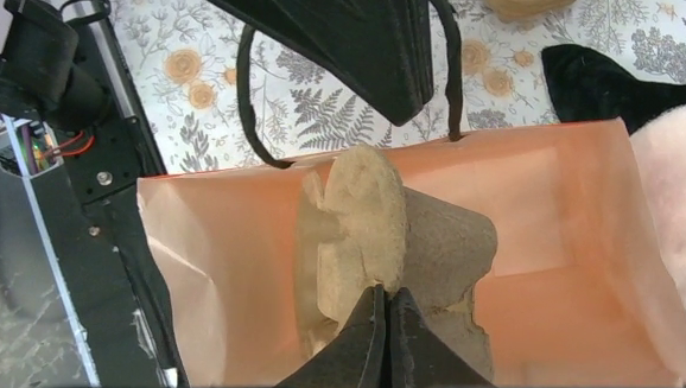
Which of the point at <434, 236> and the point at <95, 147> is at the greater distance from the camera? -> the point at <95, 147>
ok so the carrier @ <382, 229> and the point at <119, 154>, which one is further away from the camera in this shot -> the point at <119, 154>
What's the depth to the point at <344, 358>? -> roughly 8.9 centimeters
From where this photo was taken, how far away is the point at <432, 360>? -> roughly 8.7 centimeters
How far do you reckon the carrier @ <382, 229> is from the point at <434, 236>? -> roughly 2.0 centimeters
which one closer to camera, the point at <5, 11> or the point at <49, 221>? -> the point at <5, 11>
What is the Euclidean distance between the point at <5, 11> and the point at <344, 358>? -> roughly 45.3 centimeters
